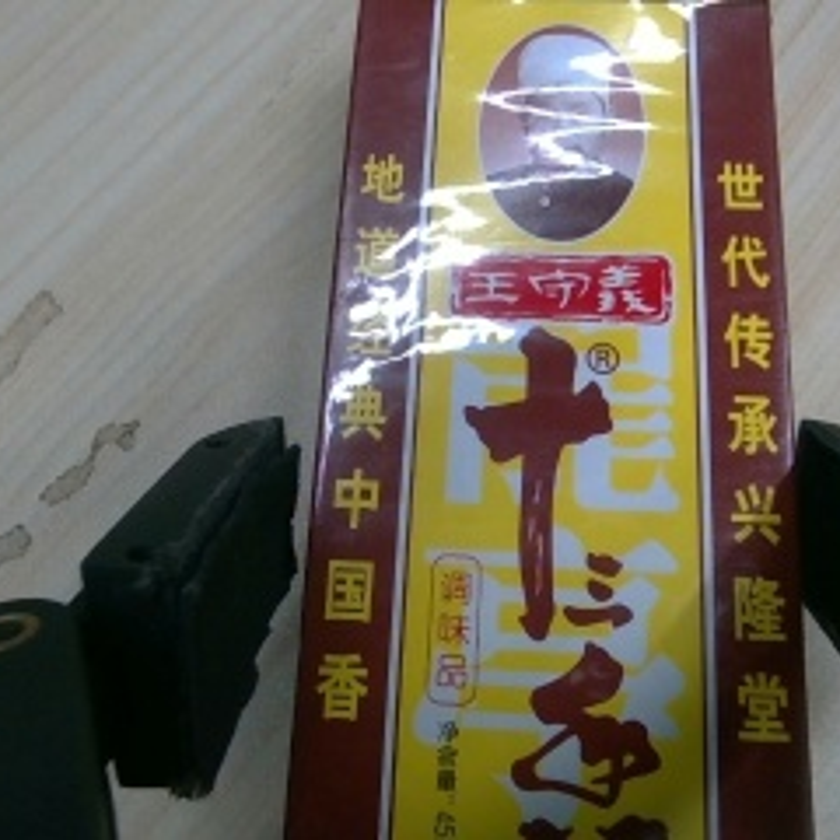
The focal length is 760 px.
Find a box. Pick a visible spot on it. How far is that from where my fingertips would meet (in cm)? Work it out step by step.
Where the fingertips would meet: at (537, 470), depth ~ 11.4 cm
Box: at (551, 691), depth ~ 8.7 cm
Forward = object depth - fingertip depth = 8.7 - 11.4 = -2.7 cm
Right of the fingertips ~ -0.1 cm
Down from the fingertips ~ 2.3 cm
Distance = sqrt(forward**2 + right**2 + down**2) = sqrt((-2.7)**2 + (-0.1)**2 + 2.3**2) = 3.5 cm
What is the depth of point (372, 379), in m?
0.10
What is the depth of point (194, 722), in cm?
6.7
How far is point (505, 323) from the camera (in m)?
0.10
